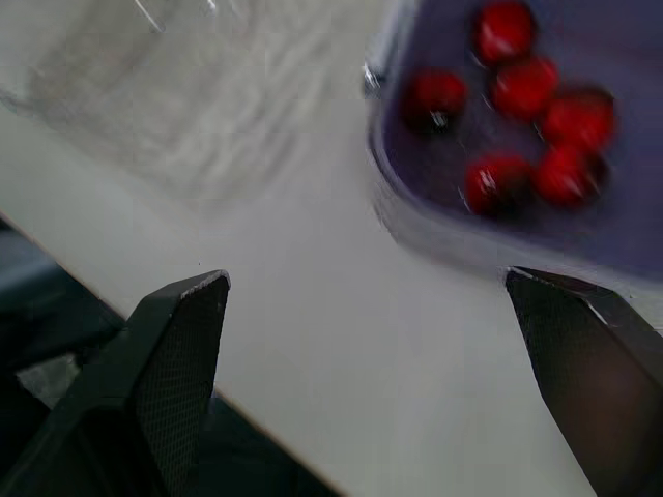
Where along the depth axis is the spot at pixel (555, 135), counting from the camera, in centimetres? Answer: The depth is 19.8 cm.
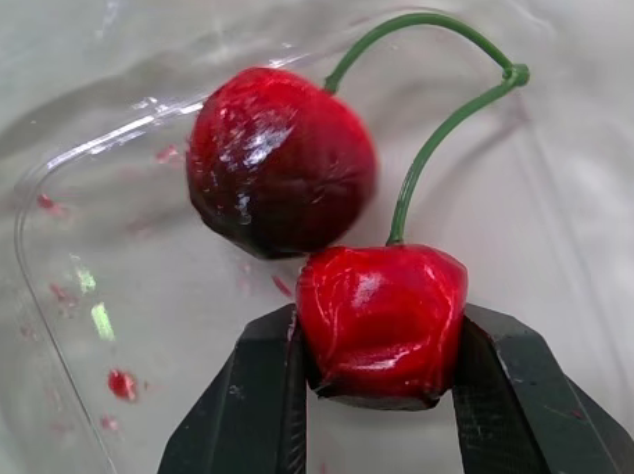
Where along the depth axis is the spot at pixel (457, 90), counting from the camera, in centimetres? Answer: The depth is 10.8 cm.
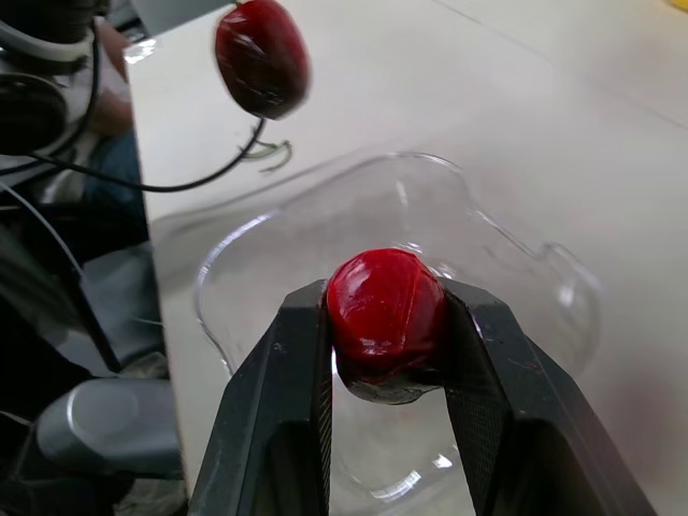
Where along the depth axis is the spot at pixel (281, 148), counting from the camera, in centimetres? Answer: The depth is 38.5 cm.
